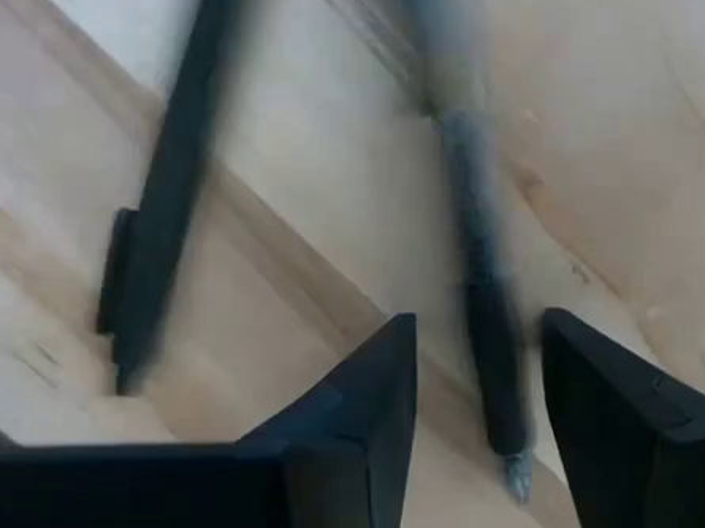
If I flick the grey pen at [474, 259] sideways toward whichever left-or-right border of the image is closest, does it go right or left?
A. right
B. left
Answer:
A
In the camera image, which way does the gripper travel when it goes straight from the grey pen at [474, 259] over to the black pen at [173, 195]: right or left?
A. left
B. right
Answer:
A
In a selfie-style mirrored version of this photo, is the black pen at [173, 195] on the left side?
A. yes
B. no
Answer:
B
